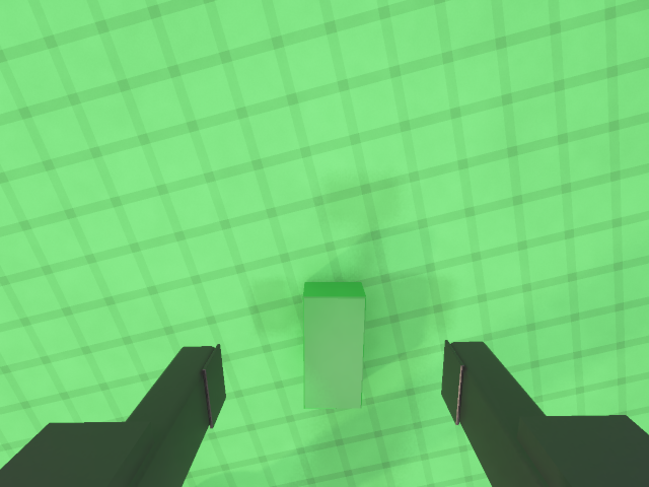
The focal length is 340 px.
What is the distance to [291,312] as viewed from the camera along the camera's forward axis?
23.3 cm

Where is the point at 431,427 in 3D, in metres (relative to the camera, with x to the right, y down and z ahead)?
(0.082, 0.142, 0.259)

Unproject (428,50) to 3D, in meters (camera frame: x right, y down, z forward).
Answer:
(0.060, -0.111, 0.193)

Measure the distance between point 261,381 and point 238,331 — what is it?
0.044 m

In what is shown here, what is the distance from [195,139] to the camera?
0.203 meters

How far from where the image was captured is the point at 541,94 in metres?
0.200

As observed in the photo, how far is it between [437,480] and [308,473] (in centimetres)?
10.4

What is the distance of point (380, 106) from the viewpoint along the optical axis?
20.0cm

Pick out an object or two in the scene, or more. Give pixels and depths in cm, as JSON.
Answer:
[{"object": "box", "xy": [334, 344], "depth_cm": 21.0}]

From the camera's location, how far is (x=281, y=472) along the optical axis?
10.54 inches

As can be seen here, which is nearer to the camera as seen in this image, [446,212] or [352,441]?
[446,212]

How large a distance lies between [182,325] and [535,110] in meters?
0.267

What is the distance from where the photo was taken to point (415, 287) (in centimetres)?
23.0

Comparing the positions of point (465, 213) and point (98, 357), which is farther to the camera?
point (98, 357)

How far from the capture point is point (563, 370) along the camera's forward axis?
0.813ft

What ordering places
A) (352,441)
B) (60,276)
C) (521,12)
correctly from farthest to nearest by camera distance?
(352,441)
(60,276)
(521,12)

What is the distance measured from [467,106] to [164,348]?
0.256 m

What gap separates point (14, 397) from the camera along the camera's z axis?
24.7cm
